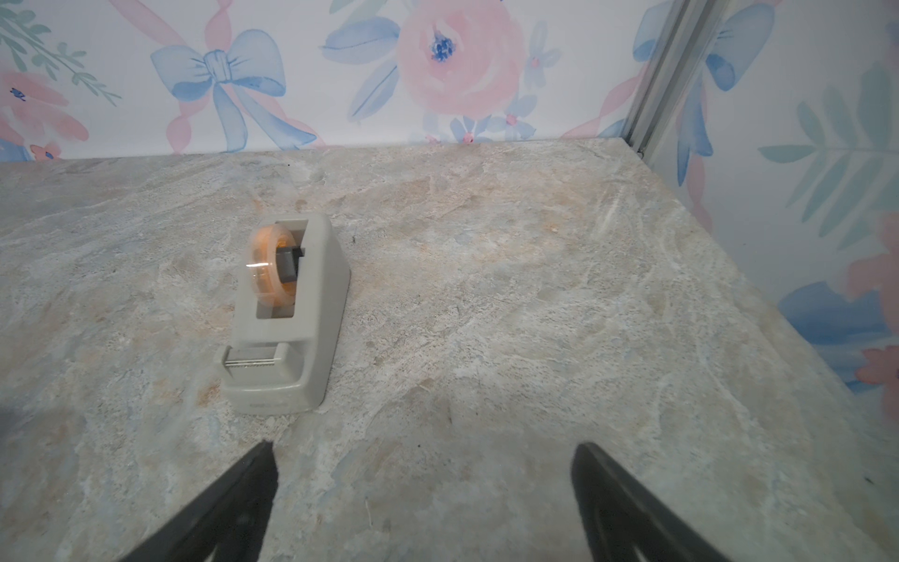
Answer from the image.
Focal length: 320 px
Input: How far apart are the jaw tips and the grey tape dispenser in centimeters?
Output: 13.0 cm
